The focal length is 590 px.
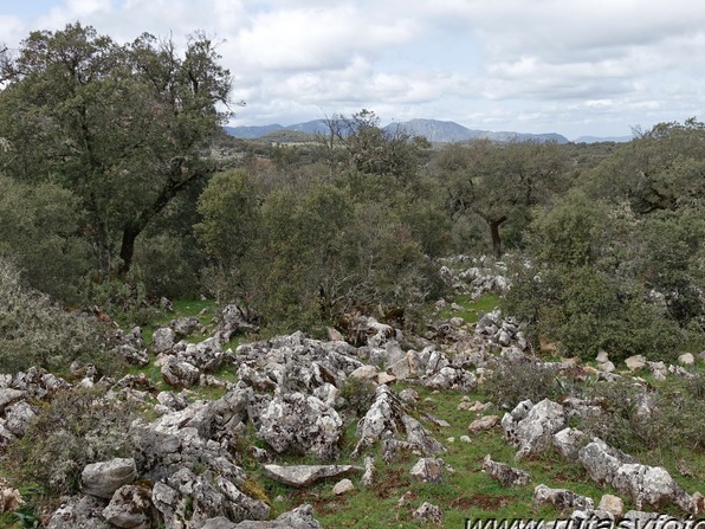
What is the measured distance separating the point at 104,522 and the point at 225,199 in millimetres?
13168

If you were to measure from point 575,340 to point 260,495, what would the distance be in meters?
10.7

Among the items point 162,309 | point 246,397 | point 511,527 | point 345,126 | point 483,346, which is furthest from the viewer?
point 345,126

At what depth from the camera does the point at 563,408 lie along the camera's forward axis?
34.5 ft

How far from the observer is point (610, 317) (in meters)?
16.1

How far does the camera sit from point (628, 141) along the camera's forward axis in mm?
40542

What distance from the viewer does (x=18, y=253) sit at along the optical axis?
1727 centimetres

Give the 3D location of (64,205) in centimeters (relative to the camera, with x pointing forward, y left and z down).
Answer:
(1925, 947, -195)

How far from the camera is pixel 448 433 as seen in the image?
35.2ft

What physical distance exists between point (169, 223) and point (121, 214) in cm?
262

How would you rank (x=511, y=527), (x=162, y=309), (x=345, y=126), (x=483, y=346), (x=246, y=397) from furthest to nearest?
1. (x=345, y=126)
2. (x=162, y=309)
3. (x=483, y=346)
4. (x=246, y=397)
5. (x=511, y=527)

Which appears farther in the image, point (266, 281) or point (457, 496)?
point (266, 281)

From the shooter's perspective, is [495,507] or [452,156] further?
[452,156]

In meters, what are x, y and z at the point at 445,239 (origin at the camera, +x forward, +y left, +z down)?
(27.55, -4.36, -1.17)

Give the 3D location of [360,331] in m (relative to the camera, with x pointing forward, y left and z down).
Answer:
(17.41, -0.23, 2.00)

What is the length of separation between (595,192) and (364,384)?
96.4ft

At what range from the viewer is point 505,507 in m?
7.98

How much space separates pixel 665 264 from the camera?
696 inches

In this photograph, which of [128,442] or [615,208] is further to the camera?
[615,208]

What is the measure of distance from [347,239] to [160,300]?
8.22 m

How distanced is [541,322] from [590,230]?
3.64 m

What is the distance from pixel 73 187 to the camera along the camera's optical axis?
22.4 m

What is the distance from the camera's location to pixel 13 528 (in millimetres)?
7800
